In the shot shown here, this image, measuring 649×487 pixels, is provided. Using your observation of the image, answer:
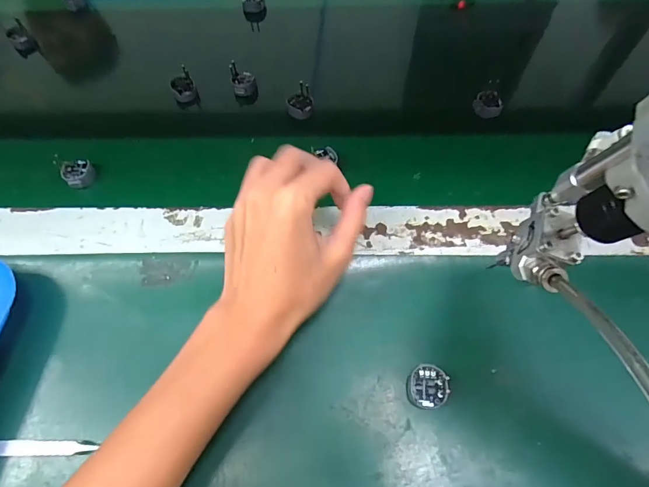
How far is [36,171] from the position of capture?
390 mm

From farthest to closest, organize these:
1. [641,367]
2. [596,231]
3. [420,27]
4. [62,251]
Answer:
[420,27]
[62,251]
[596,231]
[641,367]

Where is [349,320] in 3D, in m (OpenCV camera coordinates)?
(0.020, 0.060, 0.310)

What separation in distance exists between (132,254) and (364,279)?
193 mm

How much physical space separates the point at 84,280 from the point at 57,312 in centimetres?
3.1

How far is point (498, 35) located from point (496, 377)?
627 millimetres

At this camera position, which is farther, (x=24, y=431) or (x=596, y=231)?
(x=24, y=431)

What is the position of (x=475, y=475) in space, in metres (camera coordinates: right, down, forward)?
(0.097, 0.148, 0.254)

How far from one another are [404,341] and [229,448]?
0.145 metres

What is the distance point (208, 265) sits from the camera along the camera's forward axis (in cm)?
32.1

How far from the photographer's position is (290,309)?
0.248 metres

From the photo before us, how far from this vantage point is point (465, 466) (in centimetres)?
25.7

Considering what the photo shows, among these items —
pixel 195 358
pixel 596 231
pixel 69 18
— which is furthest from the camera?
pixel 69 18

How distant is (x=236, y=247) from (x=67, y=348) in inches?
6.45

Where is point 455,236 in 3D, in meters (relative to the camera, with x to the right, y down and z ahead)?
(0.111, -0.006, 0.336)

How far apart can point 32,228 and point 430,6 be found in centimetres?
63.3

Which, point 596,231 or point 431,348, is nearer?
point 596,231

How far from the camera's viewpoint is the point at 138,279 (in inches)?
12.39

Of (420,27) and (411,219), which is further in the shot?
(420,27)

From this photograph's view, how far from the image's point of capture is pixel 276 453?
0.881ft

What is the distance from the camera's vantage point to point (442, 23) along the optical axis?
0.667 meters

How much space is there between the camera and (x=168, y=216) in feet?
1.149

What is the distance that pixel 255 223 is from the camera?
0.830ft
